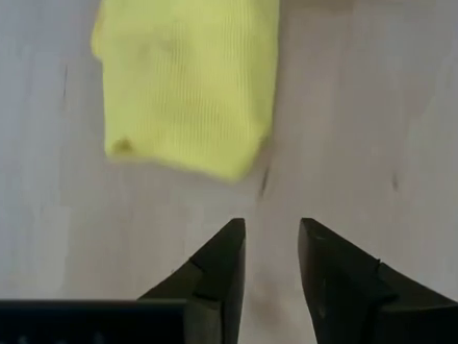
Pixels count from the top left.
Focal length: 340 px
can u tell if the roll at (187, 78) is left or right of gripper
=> left
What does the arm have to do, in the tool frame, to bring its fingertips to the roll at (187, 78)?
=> left: 42 millimeters, up: 44 millimeters, forward: 116 millimeters
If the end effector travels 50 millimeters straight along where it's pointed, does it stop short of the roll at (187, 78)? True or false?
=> true
